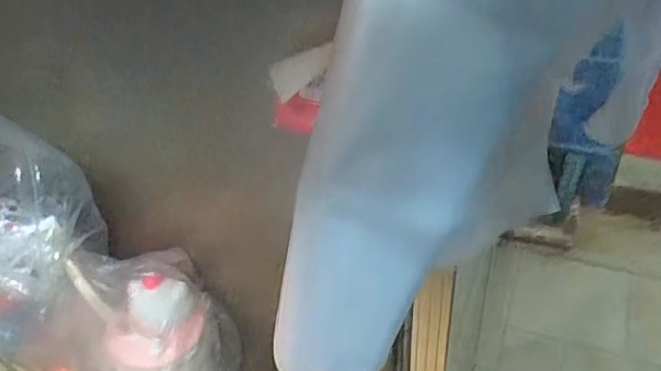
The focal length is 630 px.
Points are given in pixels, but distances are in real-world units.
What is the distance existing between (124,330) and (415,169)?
0.372m

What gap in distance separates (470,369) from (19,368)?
1.102 metres

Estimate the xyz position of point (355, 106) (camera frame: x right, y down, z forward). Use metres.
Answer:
(0.012, -0.038, 0.299)

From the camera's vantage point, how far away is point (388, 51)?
281 mm

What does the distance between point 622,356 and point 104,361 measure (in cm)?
137.1

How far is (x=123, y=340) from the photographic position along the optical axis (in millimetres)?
577

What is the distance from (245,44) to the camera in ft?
1.315

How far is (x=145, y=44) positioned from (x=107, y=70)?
0.243 feet

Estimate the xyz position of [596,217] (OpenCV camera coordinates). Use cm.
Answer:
(79.1, 9.5, 189.9)

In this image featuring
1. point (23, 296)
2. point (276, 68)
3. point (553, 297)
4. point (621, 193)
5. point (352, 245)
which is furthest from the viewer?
point (621, 193)

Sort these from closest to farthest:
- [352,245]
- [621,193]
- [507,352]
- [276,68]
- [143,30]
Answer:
[352,245]
[276,68]
[143,30]
[507,352]
[621,193]

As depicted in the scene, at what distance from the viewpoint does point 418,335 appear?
0.574m

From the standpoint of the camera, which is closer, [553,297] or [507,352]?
[507,352]

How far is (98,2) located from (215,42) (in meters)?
0.116

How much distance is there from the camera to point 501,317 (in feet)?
5.569

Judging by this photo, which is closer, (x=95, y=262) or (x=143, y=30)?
(x=143, y=30)

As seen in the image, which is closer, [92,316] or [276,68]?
[276,68]

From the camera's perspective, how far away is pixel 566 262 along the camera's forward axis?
1825 millimetres

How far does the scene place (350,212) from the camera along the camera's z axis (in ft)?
1.088

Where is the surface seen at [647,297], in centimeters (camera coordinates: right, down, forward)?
(83.4, 29.6, 168.4)

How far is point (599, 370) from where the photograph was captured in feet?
5.045

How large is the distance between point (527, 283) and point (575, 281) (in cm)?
13.7

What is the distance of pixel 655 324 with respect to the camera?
161.8 centimetres
